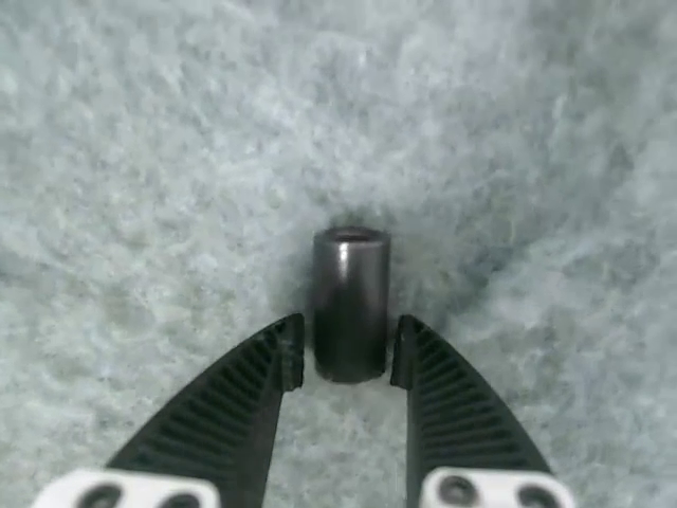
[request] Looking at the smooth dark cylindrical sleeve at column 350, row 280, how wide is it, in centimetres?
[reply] about 1.8cm
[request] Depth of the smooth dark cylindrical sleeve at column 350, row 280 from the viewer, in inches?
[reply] about 4.2in
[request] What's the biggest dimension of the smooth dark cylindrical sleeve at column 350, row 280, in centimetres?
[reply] about 3.7cm
